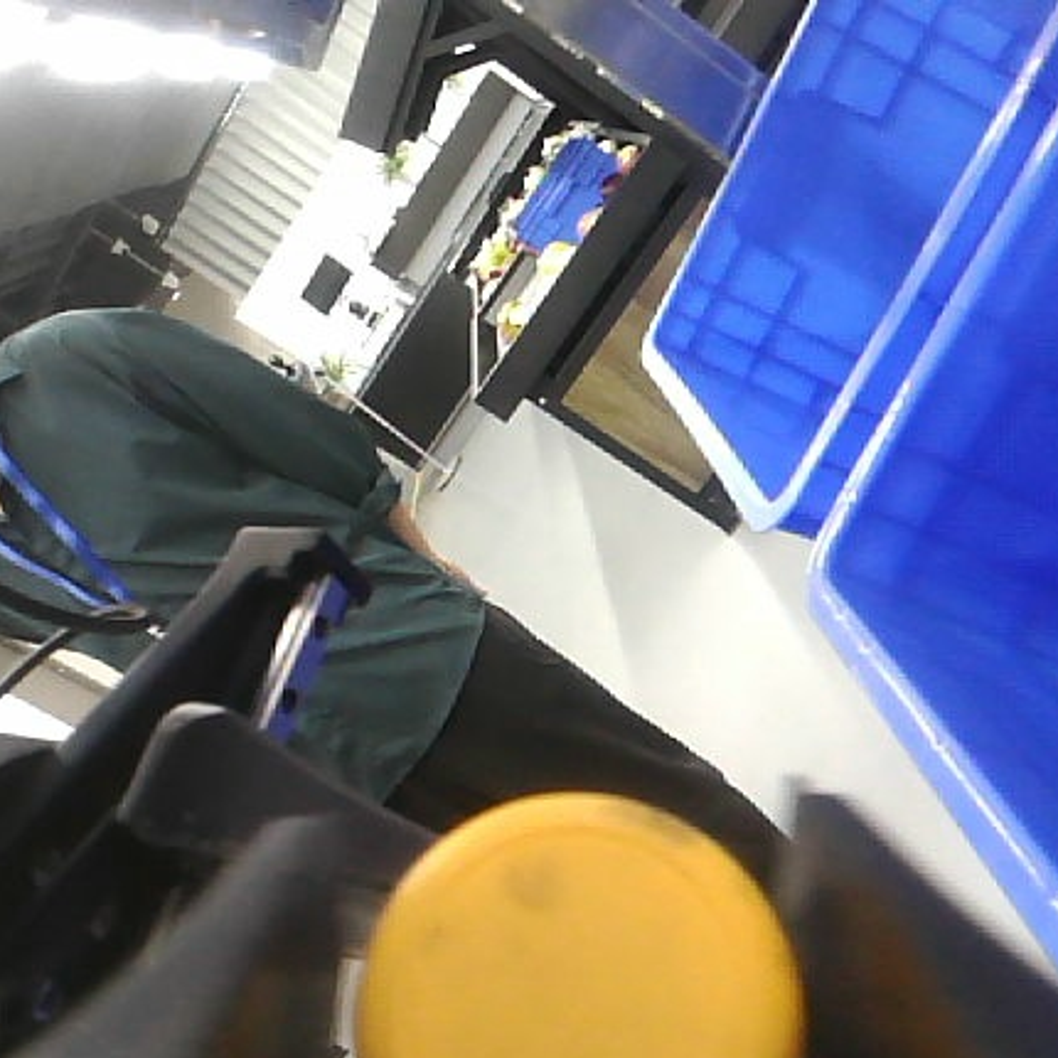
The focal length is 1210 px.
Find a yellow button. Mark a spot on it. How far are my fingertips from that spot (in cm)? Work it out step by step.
Where the fingertips would meet: at (567, 894), depth ≈ 11.7 cm
Yellow button: at (584, 1010), depth ≈ 9.7 cm
Forward = object depth - fingertip depth = 9.7 - 11.7 = -2.0 cm
Right of the fingertips ≈ 0.1 cm
Down from the fingertips ≈ 0.4 cm
Straight-line distance = √(forward² + right² + down²) = √((-2.0)² + 0.1² + 0.4²) = 2.0 cm
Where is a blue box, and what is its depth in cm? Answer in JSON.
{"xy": [901, 116], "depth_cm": 86.1}
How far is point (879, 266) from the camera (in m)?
0.892
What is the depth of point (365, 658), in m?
1.189
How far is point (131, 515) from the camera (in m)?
1.193
